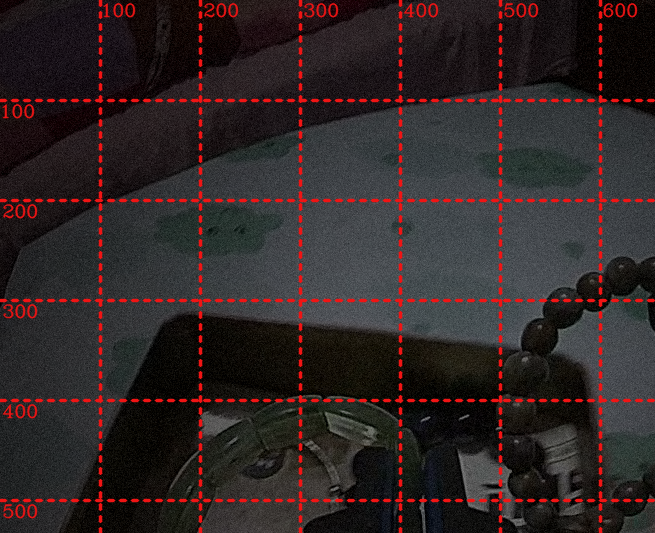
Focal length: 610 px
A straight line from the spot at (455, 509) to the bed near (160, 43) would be 85.1 centimetres long.
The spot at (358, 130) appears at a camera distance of 38.3 centimetres.
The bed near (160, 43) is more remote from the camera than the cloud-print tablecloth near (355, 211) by 49.4 centimetres.
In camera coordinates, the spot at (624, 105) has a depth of 145.3 centimetres.
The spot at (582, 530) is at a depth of 11.2 centimetres.
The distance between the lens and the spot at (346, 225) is 31.3 centimetres.
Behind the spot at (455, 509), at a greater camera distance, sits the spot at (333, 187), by 24.6 centimetres.
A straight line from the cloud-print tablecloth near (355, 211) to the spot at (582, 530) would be 22.9 centimetres long.
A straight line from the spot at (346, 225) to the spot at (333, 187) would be 3.5 centimetres long.
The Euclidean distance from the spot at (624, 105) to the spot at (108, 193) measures 132.8 centimetres.
